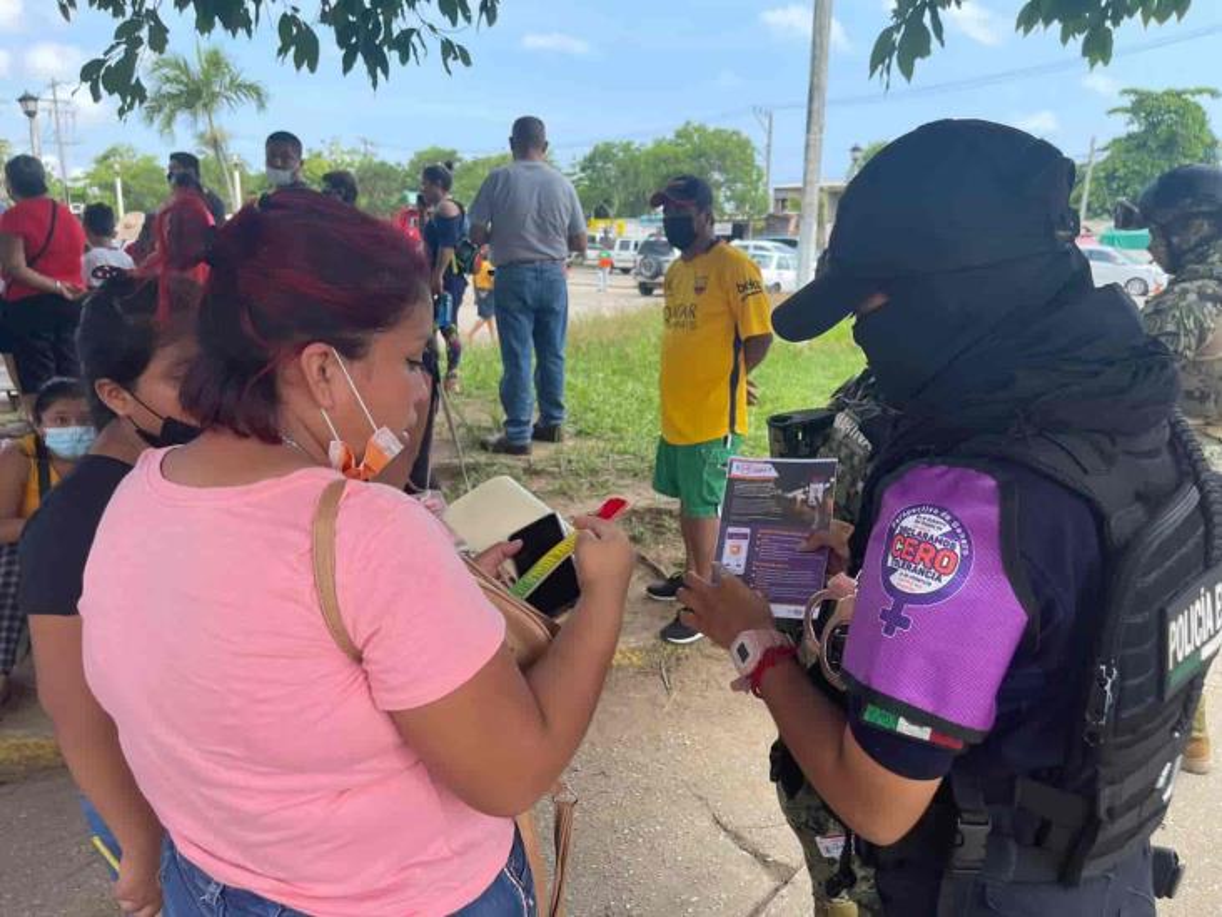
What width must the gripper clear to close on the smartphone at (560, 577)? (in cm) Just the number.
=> 6.4
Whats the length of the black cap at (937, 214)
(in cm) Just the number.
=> 29.7
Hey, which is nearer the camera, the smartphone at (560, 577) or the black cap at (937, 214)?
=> black cap
